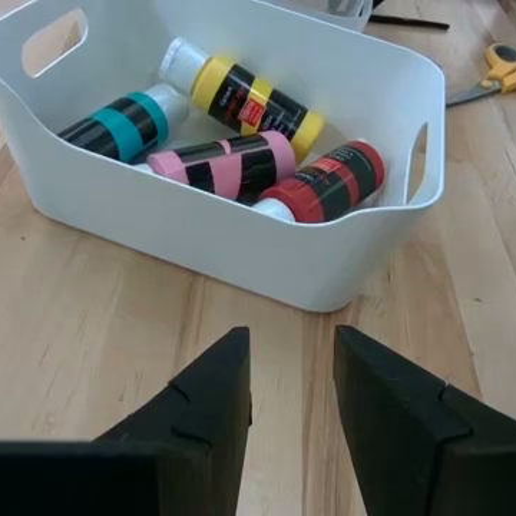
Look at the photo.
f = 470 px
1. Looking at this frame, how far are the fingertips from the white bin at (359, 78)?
The gap is 20.1 centimeters.
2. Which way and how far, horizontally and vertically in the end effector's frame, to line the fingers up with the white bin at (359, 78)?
It's 4.9 centimeters to the right and 6.4 centimeters up in the gripper's frame.
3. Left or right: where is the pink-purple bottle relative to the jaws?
Hmm, left.
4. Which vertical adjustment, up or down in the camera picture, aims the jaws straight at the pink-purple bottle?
Go up to aim at the pink-purple bottle.
